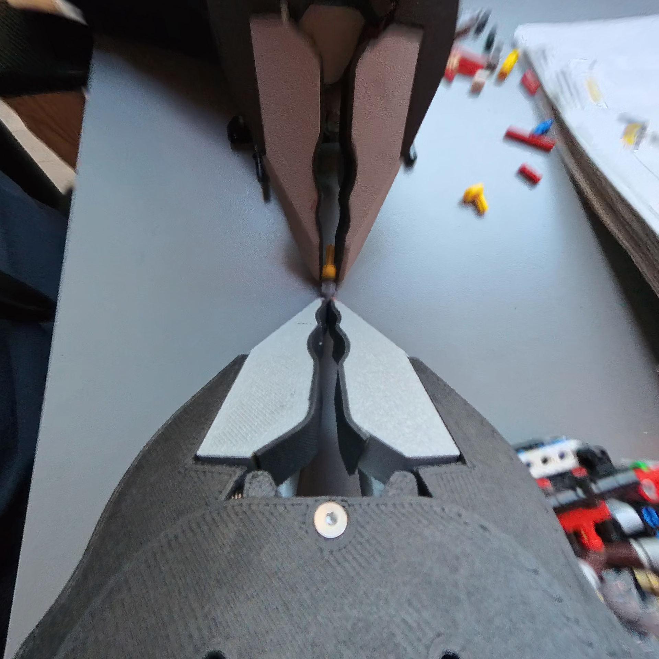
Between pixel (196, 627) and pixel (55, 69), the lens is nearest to pixel (196, 627).
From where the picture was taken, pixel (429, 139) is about 18.7 cm away.
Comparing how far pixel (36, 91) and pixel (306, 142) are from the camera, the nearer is pixel (306, 142).
